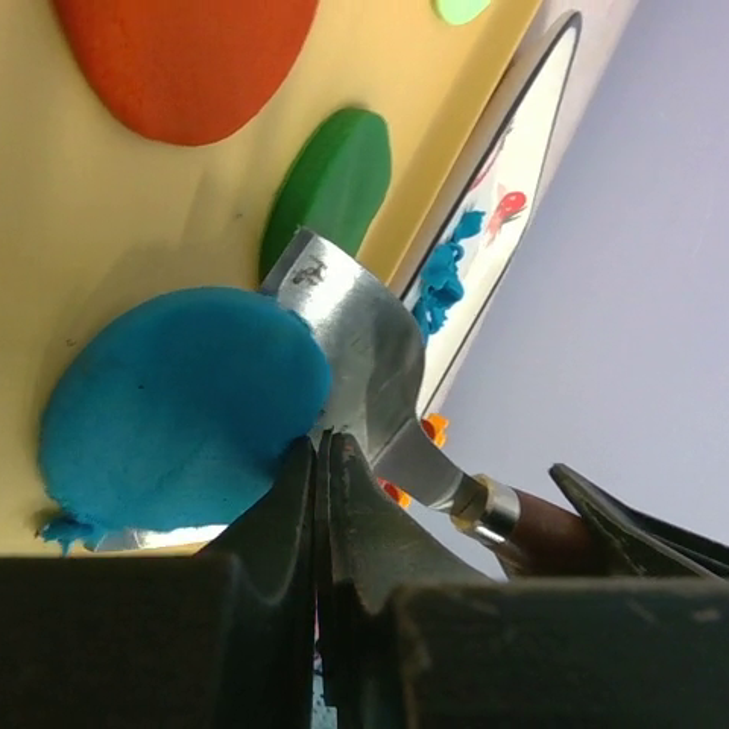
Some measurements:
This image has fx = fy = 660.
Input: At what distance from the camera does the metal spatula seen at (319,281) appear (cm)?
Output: Around 13.8 centimeters
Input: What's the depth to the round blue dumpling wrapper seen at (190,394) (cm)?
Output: Around 12.5 centimeters
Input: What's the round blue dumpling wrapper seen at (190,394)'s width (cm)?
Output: Around 5.6 centimeters
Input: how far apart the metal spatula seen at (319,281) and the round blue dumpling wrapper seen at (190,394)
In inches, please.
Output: Around 1.4 inches
